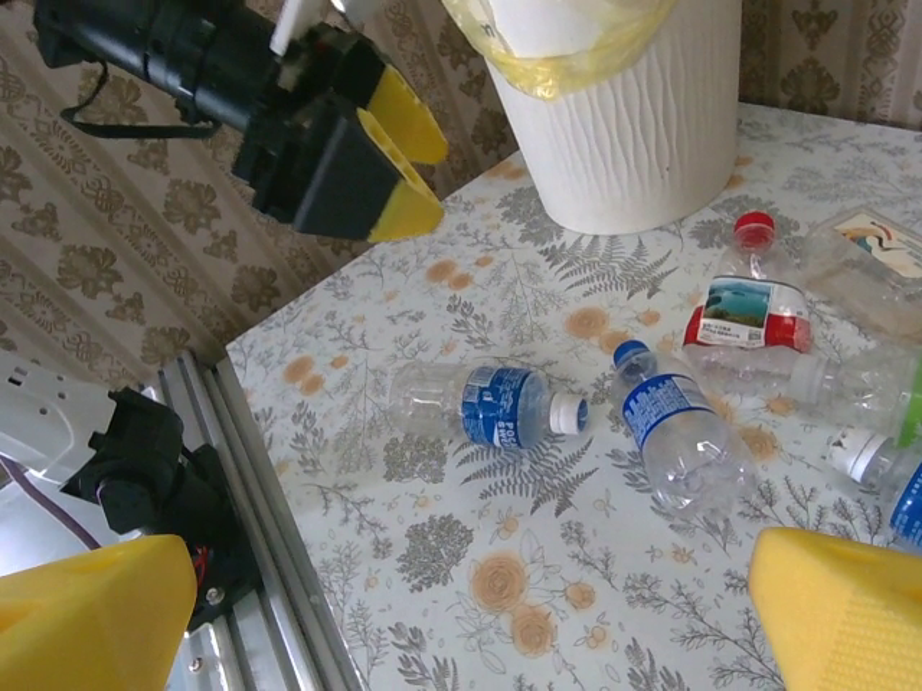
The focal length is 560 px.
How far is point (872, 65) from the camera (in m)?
0.563
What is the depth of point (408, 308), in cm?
65.0
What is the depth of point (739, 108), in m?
0.693
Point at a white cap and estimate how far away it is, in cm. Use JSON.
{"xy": [568, 406], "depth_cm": 41.7}
